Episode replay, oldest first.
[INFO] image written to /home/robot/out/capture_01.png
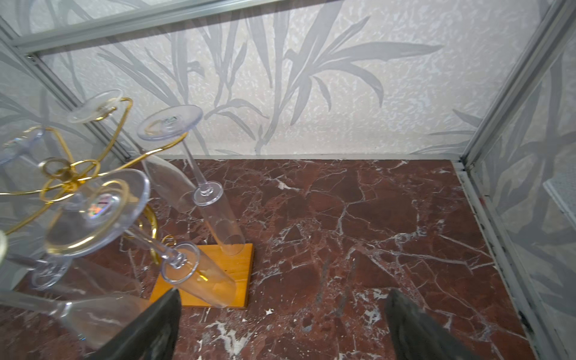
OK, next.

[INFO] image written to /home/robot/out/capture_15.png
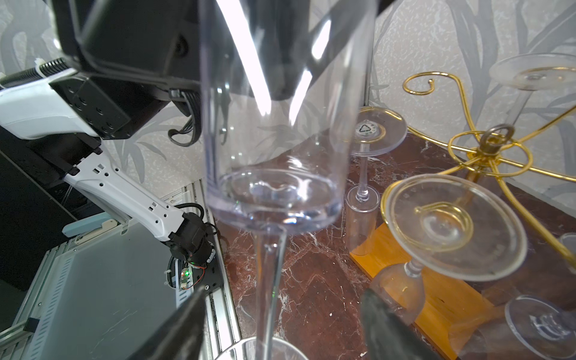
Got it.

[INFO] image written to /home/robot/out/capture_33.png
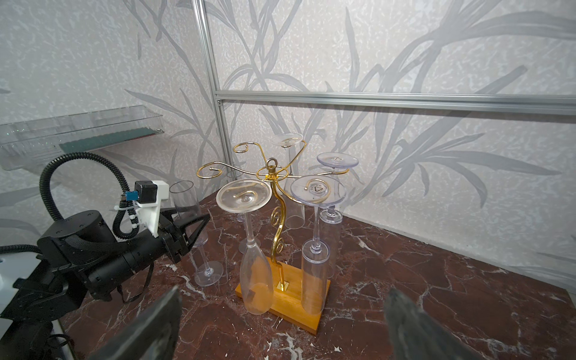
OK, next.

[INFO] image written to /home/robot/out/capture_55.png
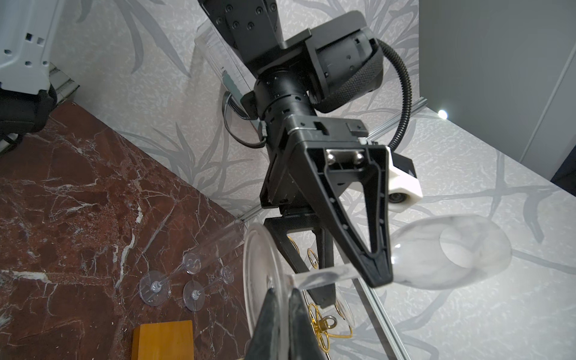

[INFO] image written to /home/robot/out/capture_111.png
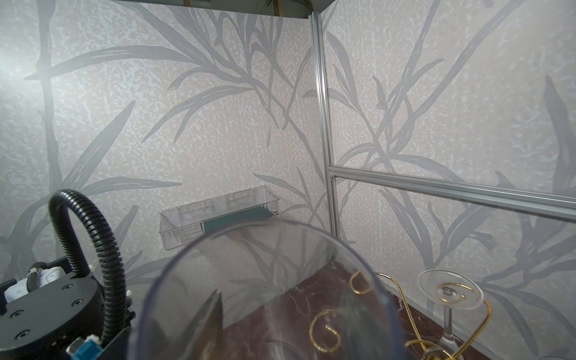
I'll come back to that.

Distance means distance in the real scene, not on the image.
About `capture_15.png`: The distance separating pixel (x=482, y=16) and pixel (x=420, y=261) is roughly 62.5cm.
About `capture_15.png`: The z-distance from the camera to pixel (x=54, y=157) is 29.9cm.
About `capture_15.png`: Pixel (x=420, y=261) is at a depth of 11.6cm.
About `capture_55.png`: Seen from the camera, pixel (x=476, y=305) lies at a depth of 50.3cm.
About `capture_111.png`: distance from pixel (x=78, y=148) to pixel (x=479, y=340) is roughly 114.7cm
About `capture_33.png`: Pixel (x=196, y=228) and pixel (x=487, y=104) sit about 65.9cm from each other.
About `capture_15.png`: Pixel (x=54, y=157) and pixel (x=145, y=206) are 14.4cm apart.
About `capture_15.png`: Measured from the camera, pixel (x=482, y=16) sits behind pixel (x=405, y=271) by 25.7cm.
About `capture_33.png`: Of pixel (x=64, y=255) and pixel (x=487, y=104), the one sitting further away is pixel (x=487, y=104).
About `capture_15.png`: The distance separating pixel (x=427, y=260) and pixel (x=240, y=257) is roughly 47.8cm.
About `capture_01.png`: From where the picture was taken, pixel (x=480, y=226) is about 41.4cm away.
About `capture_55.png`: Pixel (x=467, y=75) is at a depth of 62.0cm.
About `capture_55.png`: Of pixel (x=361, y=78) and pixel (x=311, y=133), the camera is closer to pixel (x=311, y=133).
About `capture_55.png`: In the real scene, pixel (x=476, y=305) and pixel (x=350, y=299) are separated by 30.7cm, point to point.
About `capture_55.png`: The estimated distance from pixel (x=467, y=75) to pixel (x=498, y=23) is 15.0cm.
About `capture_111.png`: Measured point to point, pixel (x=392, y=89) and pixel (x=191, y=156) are 63.5cm apart.
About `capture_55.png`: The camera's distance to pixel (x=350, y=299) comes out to 63.9cm.
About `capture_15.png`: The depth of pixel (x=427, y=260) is 11.6cm.
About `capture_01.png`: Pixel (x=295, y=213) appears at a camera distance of 51.5cm.
